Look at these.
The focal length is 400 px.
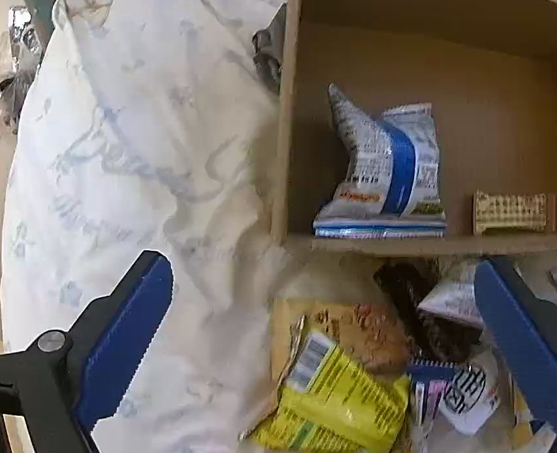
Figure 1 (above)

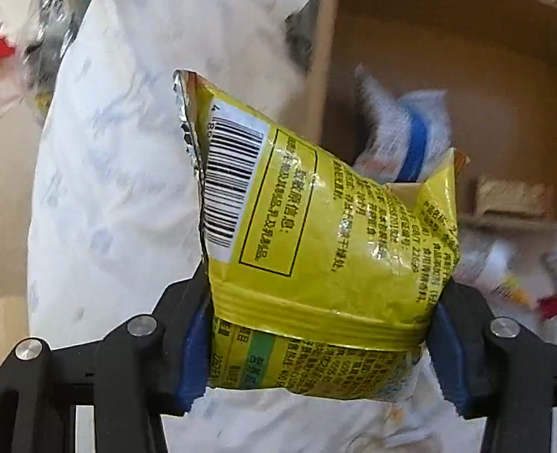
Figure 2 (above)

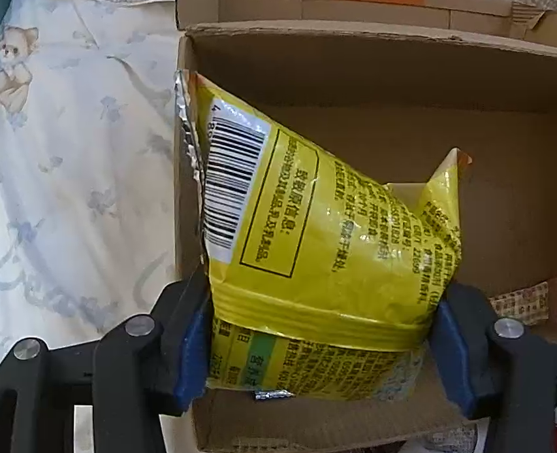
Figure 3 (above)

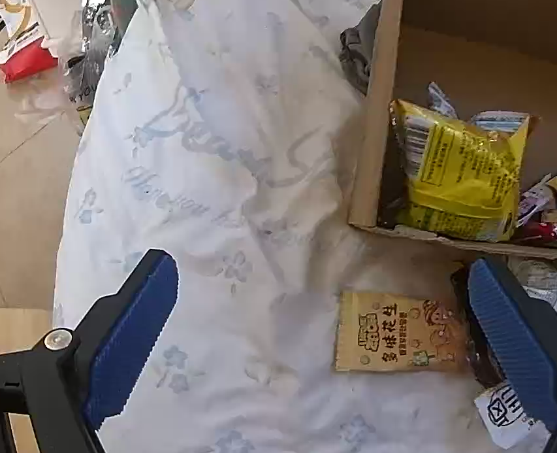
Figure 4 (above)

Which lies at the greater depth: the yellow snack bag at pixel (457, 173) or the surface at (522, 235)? surface at (522, 235)
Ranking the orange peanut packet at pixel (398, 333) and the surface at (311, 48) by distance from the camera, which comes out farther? surface at (311, 48)
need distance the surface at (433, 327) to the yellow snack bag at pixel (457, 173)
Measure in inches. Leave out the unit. 4.4
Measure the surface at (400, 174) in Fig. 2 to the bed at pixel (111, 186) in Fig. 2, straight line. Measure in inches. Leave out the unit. 9.1
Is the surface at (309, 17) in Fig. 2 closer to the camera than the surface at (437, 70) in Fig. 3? Nope.
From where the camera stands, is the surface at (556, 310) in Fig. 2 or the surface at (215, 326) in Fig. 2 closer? surface at (215, 326) in Fig. 2
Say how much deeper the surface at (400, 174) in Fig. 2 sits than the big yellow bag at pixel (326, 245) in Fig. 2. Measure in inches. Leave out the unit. 7.8
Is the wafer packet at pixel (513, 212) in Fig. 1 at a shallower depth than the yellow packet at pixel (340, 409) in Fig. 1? Nope.
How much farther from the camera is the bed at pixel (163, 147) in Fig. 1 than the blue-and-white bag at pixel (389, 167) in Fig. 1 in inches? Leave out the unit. 2.8
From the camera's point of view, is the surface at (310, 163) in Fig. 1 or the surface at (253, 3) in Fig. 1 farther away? surface at (253, 3) in Fig. 1
